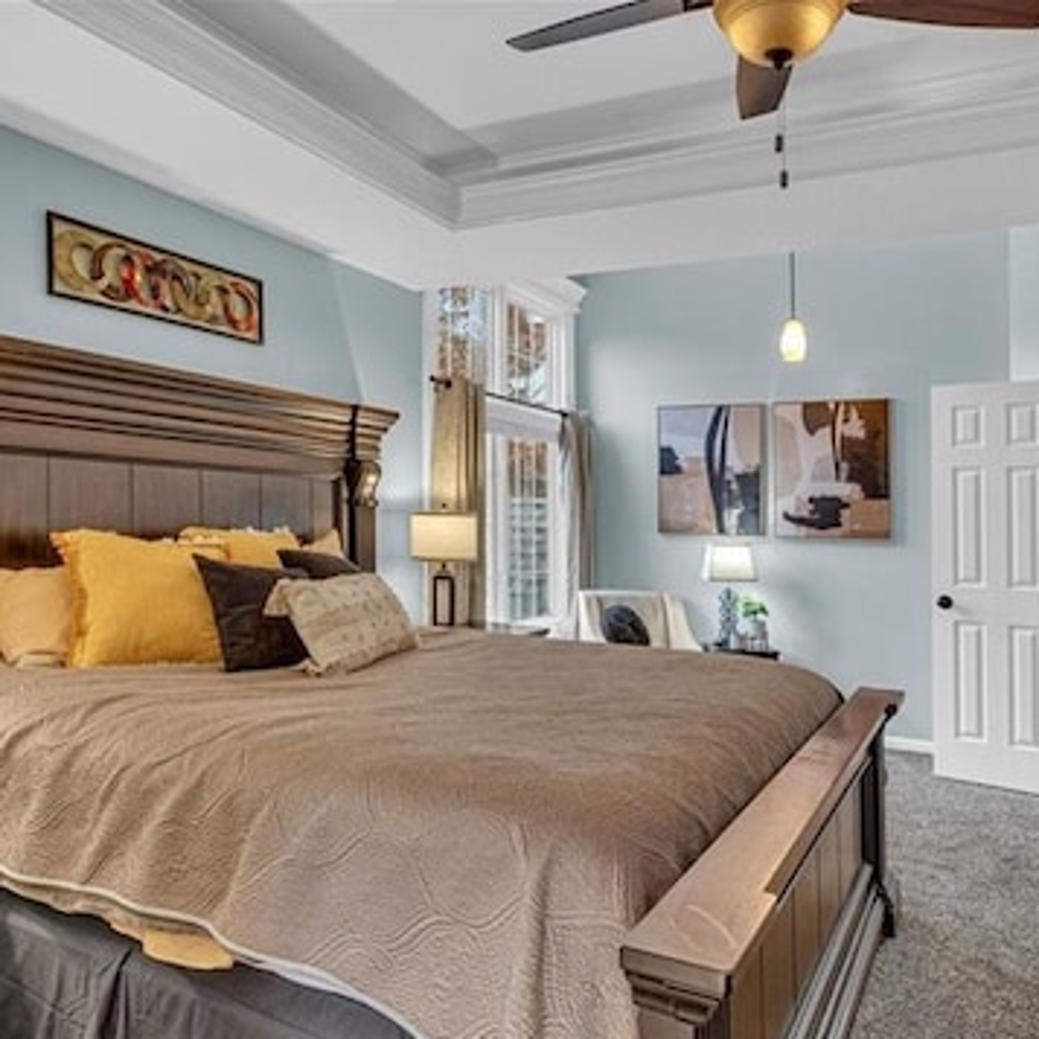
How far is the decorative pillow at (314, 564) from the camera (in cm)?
337.7
